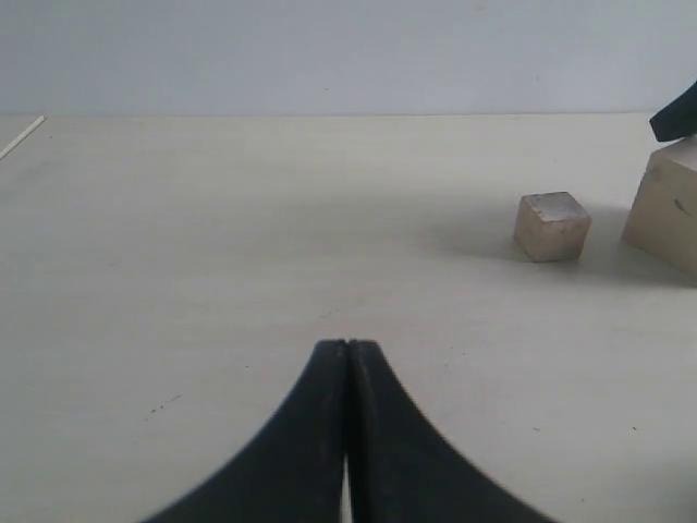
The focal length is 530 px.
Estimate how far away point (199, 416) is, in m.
0.31
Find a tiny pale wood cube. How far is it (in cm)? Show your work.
Location: (552, 223)
Edges: (552, 193), (552, 260)
Apparent size = 260 - 193 = 67 px
Physical size ≈ 5.4 cm
Distance = focal length * physical size / apparent size = 530 * 5.4 / 67 = 42.7 cm
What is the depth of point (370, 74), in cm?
63.8
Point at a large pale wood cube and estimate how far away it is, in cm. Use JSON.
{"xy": [661, 222], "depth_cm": 41.8}
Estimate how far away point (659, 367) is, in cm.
34.2
